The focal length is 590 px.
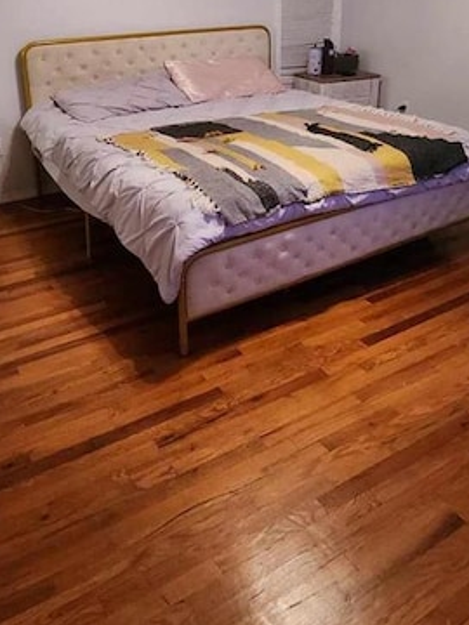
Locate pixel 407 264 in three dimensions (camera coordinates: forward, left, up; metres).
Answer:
(3.25, -0.93, 0.30)

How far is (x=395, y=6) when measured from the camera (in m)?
4.43

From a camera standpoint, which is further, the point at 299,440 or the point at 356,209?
the point at 356,209

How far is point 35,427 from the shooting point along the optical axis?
2.19 meters

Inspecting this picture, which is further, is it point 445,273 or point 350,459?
point 445,273

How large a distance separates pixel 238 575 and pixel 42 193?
307 cm

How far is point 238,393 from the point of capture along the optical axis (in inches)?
92.9

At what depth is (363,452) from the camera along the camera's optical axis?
2.13 metres

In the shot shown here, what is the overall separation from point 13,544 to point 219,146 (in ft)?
6.23

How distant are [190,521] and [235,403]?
0.51m

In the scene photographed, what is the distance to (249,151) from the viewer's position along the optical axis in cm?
280

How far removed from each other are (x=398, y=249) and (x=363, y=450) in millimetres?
1588

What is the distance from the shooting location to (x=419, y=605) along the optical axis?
1725 millimetres

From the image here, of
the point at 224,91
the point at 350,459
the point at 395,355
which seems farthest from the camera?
the point at 224,91

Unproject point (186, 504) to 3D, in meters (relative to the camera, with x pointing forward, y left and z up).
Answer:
(1.95, 0.15, -0.54)

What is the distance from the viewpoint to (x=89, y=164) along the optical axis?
2811 mm

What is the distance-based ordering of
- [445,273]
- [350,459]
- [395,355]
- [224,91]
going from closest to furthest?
[350,459], [395,355], [445,273], [224,91]

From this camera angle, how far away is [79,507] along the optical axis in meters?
1.93

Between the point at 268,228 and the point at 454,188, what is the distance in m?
1.23

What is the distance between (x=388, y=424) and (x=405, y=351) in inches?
17.9

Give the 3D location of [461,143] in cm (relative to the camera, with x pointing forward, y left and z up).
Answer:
(303, -119, 91)

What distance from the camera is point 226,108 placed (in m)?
3.67

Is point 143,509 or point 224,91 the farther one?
point 224,91
